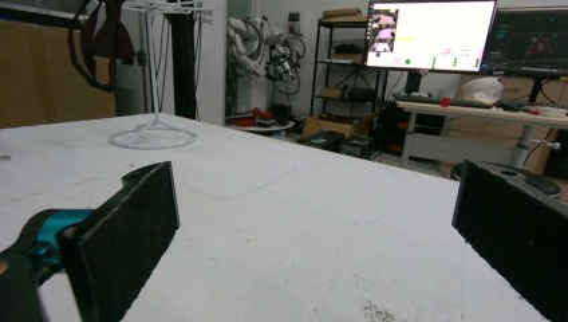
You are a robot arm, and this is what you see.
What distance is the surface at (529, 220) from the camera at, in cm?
6.7 centimeters
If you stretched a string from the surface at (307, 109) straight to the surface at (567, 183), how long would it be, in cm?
245.9 centimeters
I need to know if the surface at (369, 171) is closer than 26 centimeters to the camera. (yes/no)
no
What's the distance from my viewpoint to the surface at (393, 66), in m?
1.638 meters
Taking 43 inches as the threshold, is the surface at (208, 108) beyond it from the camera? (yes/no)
yes
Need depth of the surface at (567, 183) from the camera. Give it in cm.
189.4 centimeters
